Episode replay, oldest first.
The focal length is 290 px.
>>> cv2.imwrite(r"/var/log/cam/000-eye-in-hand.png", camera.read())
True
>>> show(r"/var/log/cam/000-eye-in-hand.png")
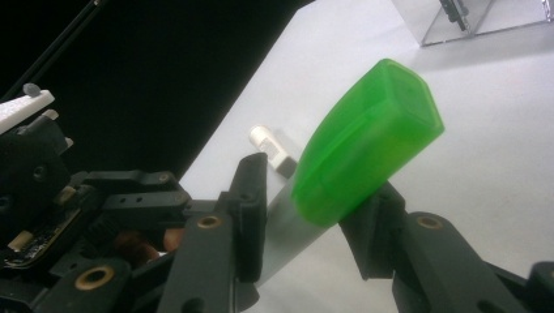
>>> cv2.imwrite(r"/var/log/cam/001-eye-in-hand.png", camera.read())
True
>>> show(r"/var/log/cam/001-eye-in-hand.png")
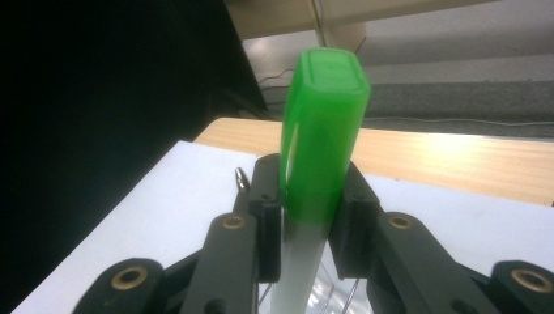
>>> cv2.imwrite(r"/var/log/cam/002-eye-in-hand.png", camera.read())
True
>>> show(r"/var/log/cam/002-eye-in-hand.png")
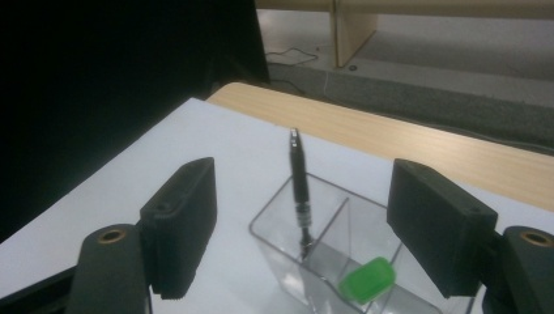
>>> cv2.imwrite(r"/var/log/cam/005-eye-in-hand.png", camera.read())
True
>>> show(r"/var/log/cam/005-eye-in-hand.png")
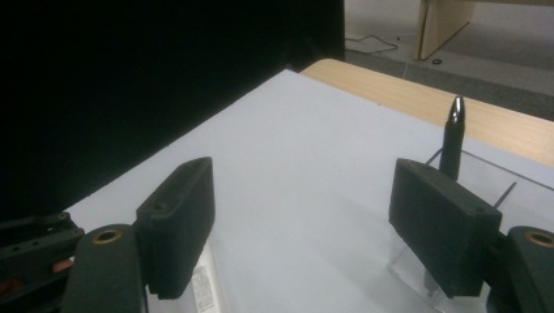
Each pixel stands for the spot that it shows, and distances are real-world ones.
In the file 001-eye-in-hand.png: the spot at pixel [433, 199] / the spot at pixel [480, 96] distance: 1315 mm.
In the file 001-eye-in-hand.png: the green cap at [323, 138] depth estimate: 68 mm.
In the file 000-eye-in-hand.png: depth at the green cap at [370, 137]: 59 mm.
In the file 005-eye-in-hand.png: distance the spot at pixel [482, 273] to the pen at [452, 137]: 129 mm.
